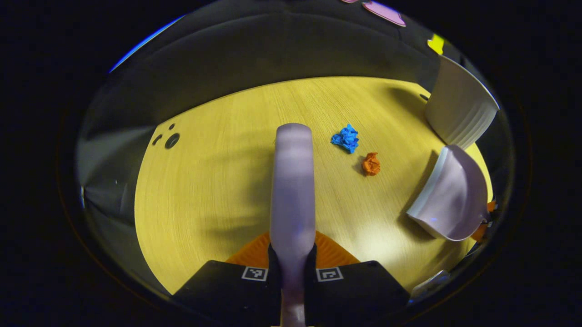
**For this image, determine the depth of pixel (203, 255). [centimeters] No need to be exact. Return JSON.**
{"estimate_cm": 15}

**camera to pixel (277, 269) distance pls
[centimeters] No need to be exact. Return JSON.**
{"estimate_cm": 7}

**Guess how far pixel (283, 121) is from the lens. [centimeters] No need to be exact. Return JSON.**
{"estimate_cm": 26}

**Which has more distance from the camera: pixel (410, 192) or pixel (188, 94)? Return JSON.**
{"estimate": "pixel (188, 94)"}

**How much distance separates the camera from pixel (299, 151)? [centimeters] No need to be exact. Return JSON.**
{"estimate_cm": 12}

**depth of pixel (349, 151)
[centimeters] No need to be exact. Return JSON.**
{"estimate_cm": 22}

